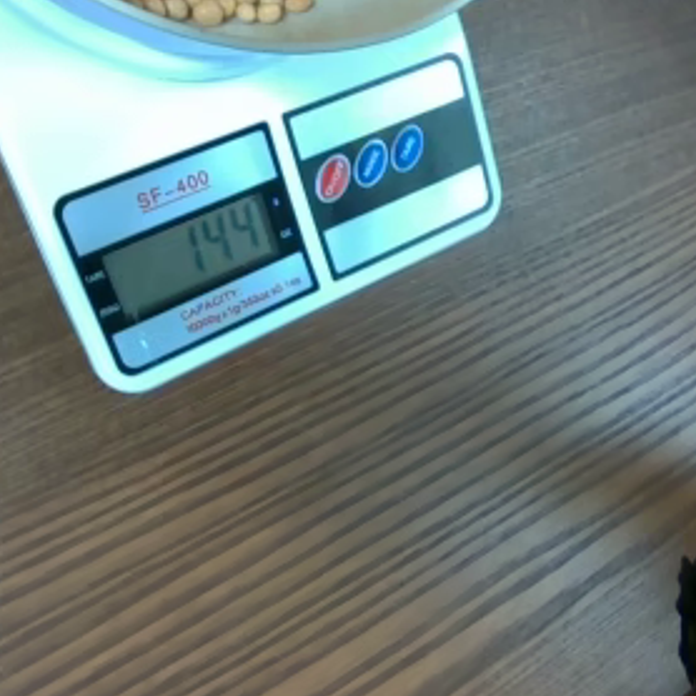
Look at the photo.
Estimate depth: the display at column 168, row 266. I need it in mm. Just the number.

239

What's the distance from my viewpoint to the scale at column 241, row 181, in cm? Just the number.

24.4

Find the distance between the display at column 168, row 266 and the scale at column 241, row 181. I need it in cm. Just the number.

3.3

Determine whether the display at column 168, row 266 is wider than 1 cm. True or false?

True.

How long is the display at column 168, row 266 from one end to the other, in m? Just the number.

0.050

